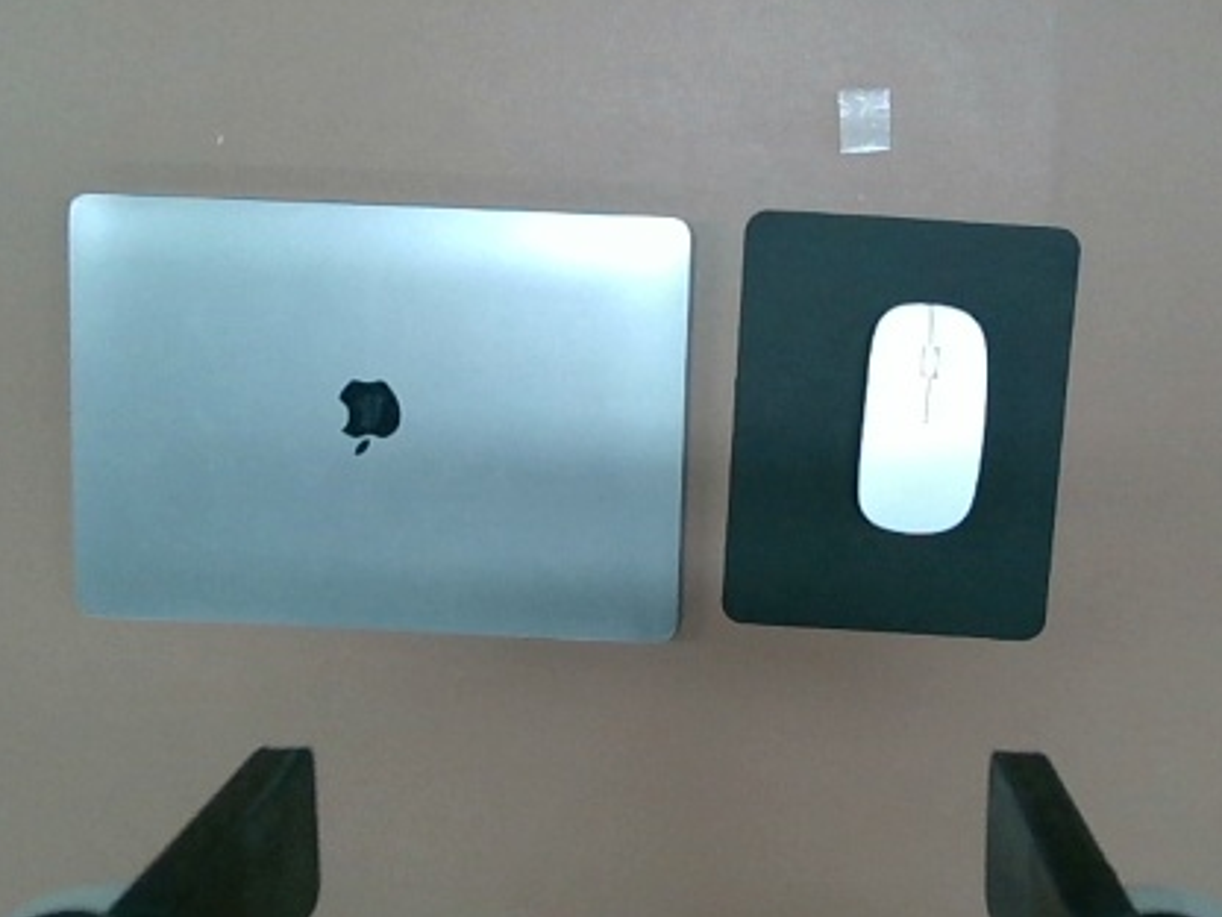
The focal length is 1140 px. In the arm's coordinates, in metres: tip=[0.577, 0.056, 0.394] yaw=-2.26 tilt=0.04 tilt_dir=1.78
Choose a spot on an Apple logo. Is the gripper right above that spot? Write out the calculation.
Apple logo: at (371, 412)
Going straight down, the gripper lands at: (728, 374)
Error right in the picture ≈ -0.175 m
Error up in the picture ≈ -0.013 m
Picture right, in the arm's axes = (cos(yaw), sin(yaw)) = (cos(-2.26), sin(-2.26)) = (-0.636, -0.772)
Picture up, in the arm's axes = (-sin(yaw), cos(yaw)) = (0.772, -0.636)
Move = error right · picture right + error up · picture up = -0.175 · (-0.636, -0.772) + (-0.013) · (0.772, -0.636) = (0.101, 0.143) m
Goal = tip + move = (0.577, 0.056) + (0.101, 0.143) = (0.678, 0.199) m
Length of the move = √(0.101² + 0.143²) = 0.175 m
Lined up (within 0.02 m)? 0.175 ≥ 0.02, so no
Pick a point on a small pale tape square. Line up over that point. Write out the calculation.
Small pale tape square: at (865, 121)
Going straight down, the gripper lands at: (728, 374)
Error right in the picture ≈ 0.069 m
Error up in the picture ≈ 0.122 m
Picture right, in the arm's axes = (cos(yaw), sin(yaw)) = (cos(-2.26), sin(-2.26)) = (-0.636, -0.772)
Picture up, in the arm's axes = (-sin(yaw), cos(yaw)) = (0.772, -0.636)
Move = error right · picture right + error up · picture up = 0.069 · (-0.636, -0.772) + 0.122 · (0.772, -0.636) = (0.050, -0.131) m
Goal = tip + move = (0.577, 0.056) + (0.050, -0.131) = (0.627, -0.075) m
Length of the move = √(0.050² + (-0.131)²) = 0.140 m
Lined up before moving (within 0.02 m)? 0.140 ≥ 0.02, so no
